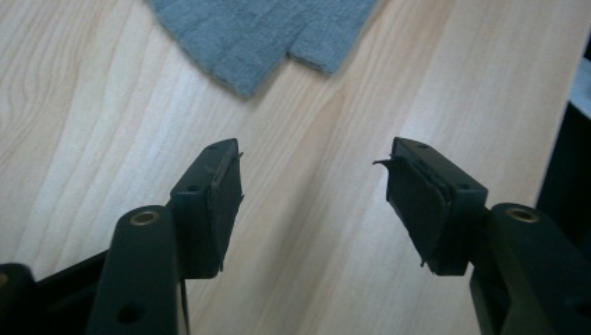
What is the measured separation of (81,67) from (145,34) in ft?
0.127

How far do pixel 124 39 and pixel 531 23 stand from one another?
240 mm

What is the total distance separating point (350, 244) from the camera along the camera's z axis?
155mm

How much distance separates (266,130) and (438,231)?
0.106 meters

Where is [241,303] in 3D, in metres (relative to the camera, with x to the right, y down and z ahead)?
(-0.026, 0.066, 0.147)

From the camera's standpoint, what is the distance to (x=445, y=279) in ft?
0.506

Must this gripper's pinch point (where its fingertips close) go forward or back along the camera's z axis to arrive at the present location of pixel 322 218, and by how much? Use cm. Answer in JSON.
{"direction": "forward", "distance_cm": 4.8}

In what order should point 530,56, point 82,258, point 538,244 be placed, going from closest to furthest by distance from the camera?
point 538,244, point 82,258, point 530,56

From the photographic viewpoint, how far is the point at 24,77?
16.1cm

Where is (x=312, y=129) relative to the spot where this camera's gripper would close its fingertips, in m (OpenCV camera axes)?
(0.005, -0.016, 0.056)

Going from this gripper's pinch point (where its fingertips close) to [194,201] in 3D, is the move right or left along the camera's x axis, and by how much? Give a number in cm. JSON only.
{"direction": "left", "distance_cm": 3.1}

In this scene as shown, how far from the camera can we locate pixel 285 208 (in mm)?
156

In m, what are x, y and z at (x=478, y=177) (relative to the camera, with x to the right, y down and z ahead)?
(0.100, 0.006, 0.164)

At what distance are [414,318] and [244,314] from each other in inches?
3.32

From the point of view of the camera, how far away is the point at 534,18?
0.183m

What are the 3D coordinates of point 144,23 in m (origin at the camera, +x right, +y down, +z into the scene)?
(-0.086, -0.082, 0.170)

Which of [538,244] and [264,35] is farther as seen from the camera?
[264,35]

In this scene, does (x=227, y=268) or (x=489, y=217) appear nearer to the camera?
(x=489, y=217)

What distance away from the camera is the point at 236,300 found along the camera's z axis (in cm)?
14.7

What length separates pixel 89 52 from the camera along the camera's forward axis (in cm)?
16.5

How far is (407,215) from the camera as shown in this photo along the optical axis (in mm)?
97

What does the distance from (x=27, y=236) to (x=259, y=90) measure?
13.7 cm

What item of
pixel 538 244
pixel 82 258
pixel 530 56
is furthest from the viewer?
pixel 530 56

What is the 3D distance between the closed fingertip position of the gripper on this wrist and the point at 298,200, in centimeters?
5.4

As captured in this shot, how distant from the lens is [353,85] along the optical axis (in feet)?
0.556

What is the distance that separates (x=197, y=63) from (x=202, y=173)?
0.103m

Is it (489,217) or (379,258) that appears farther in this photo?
(379,258)
